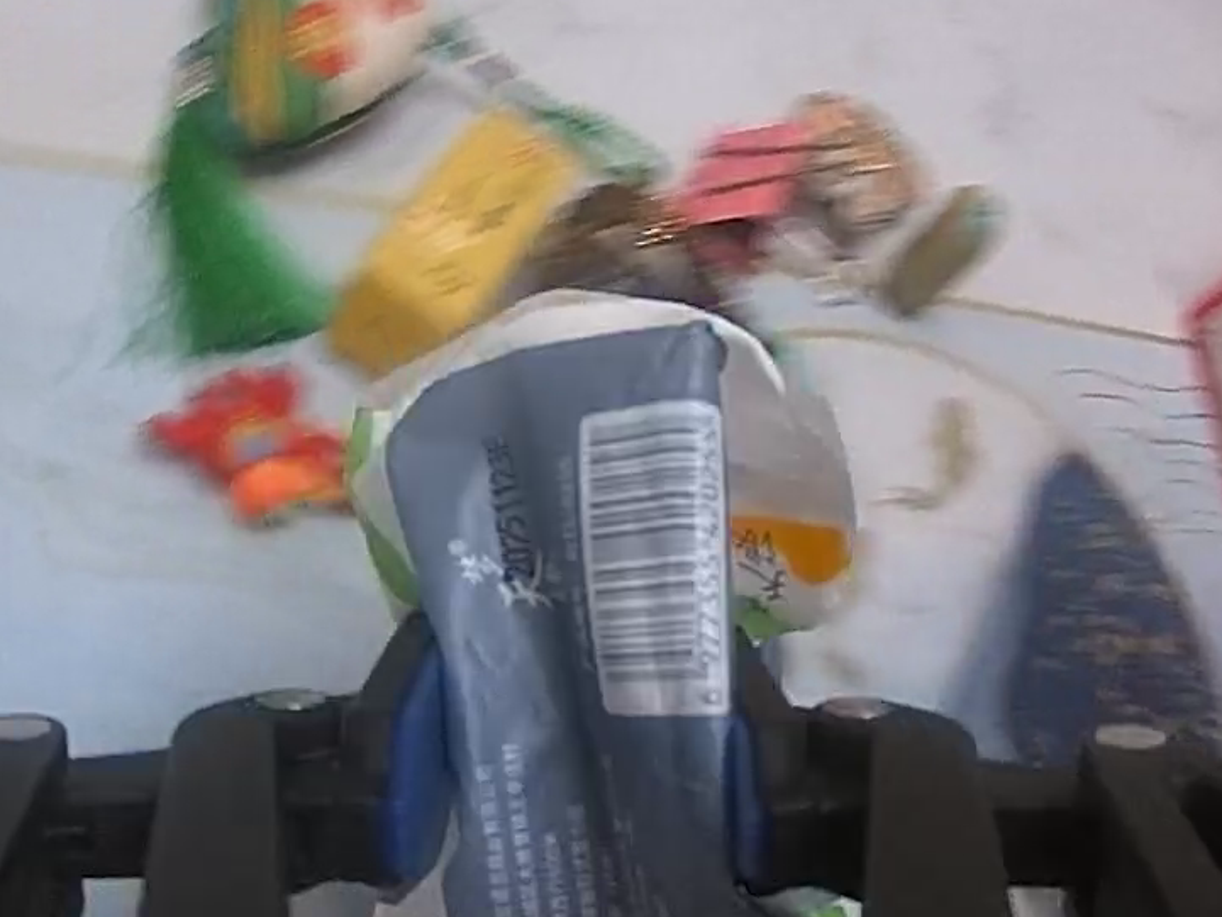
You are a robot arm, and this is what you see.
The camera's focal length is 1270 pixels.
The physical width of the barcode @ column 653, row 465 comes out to 1.4 cm.
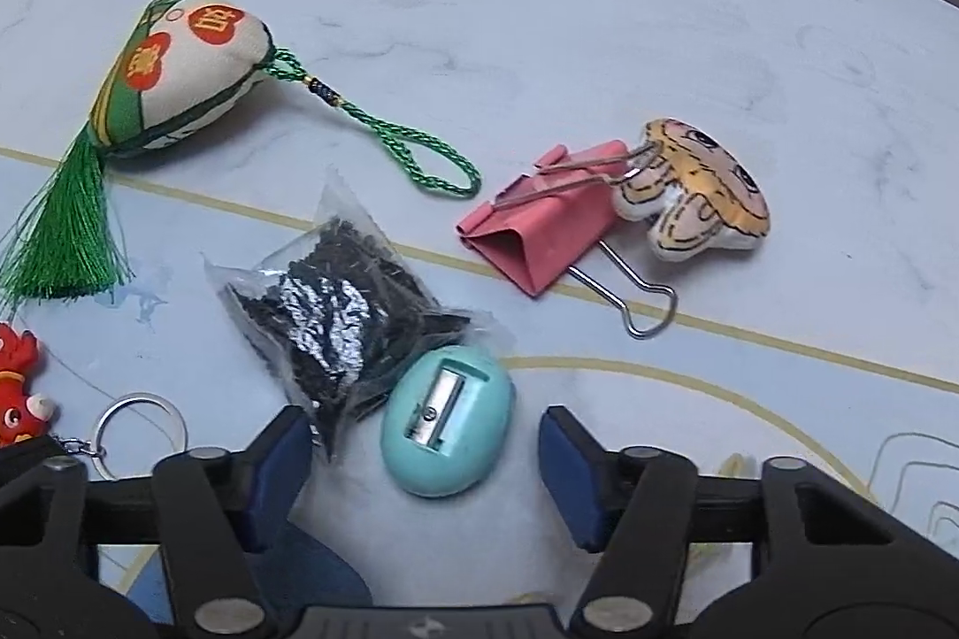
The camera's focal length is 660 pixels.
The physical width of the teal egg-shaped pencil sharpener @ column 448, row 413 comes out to 3.0 cm.
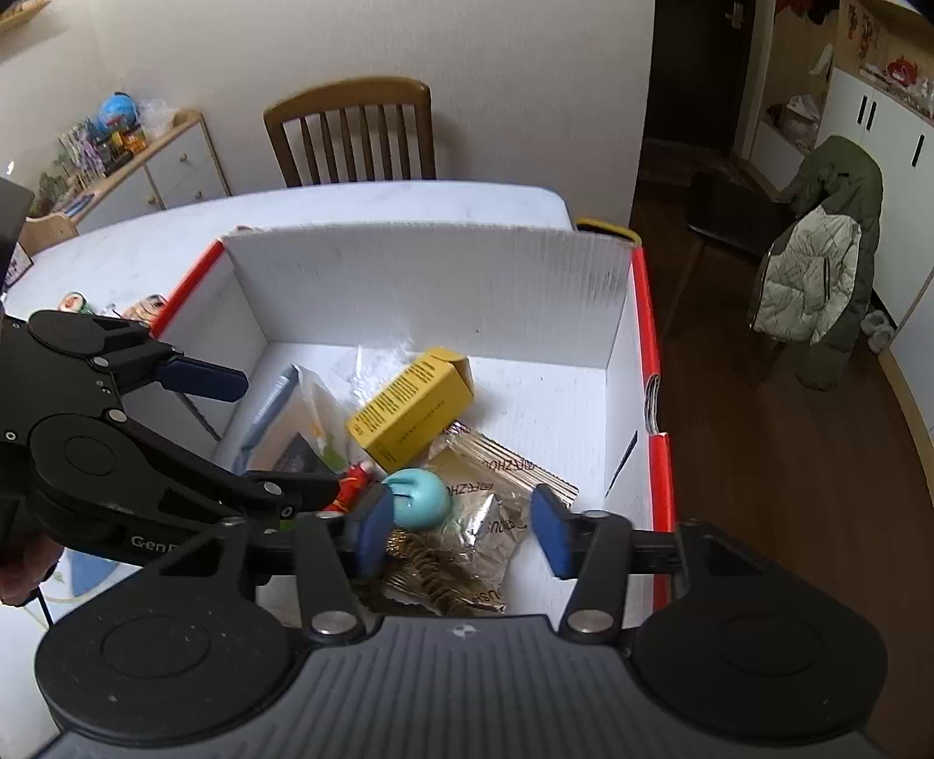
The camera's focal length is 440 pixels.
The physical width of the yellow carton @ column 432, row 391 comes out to 4.2 cm.
